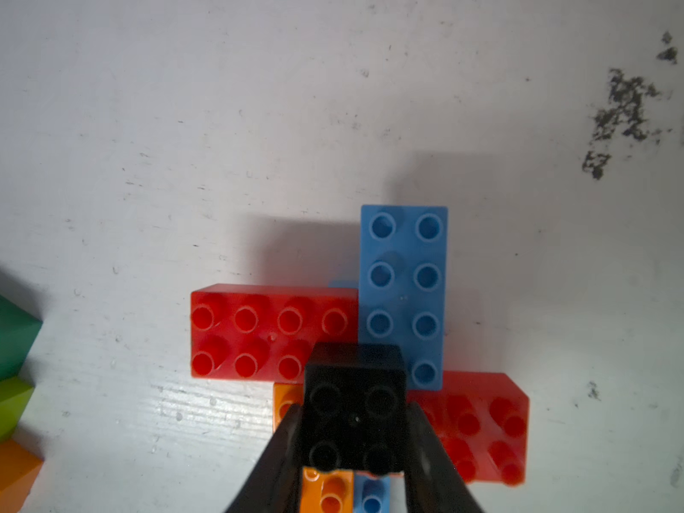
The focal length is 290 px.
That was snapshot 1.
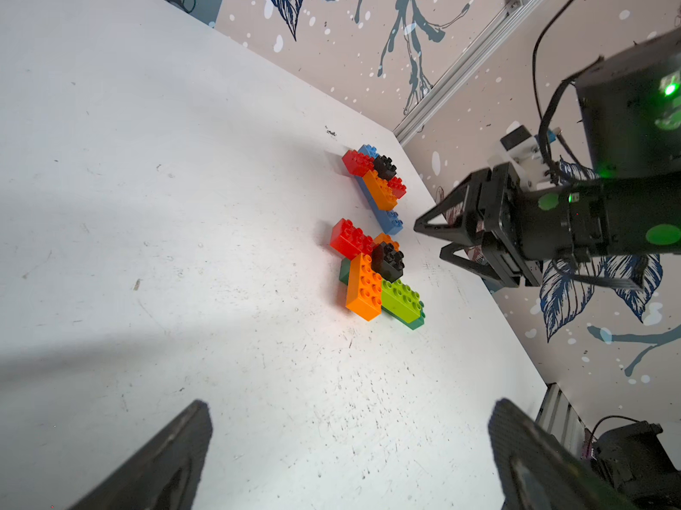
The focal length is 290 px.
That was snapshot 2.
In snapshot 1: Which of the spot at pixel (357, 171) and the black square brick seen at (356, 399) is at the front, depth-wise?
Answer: black square brick seen at (356, 399)
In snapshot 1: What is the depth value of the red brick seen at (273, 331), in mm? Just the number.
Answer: 111
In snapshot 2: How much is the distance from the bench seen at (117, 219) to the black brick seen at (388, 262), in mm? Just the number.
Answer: 240
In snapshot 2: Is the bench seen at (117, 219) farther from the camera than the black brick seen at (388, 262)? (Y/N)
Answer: N
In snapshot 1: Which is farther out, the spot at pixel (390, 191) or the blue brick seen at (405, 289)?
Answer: spot at pixel (390, 191)
